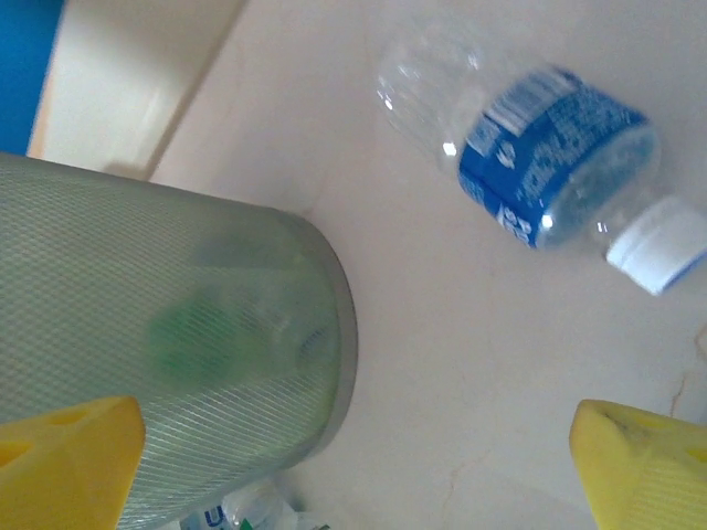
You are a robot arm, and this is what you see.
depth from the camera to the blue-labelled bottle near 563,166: 0.15 metres.
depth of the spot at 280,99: 0.37 metres.
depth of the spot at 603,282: 0.19 metres.
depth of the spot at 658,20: 0.18 metres.
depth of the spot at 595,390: 0.20 metres.
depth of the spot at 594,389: 0.20 metres.
